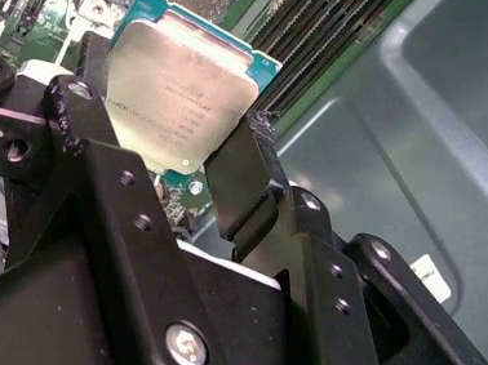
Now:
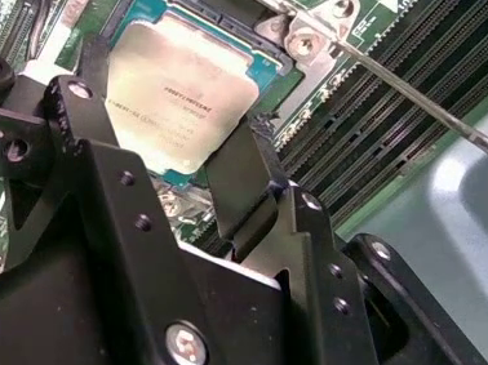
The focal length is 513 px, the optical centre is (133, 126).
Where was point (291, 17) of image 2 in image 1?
out of view
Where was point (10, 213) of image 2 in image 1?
on the gripper
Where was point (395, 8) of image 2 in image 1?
out of view
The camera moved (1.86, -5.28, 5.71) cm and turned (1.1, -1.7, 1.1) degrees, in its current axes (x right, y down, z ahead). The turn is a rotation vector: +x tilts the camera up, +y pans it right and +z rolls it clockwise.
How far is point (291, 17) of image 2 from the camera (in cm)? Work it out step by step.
Same point in image 1: out of view, so can't triangulate
Depth: about 13.9 cm
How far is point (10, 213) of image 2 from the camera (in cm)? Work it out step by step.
Same point in image 1: it moves with the camera, so can't triangulate
Depth: about 10.5 cm
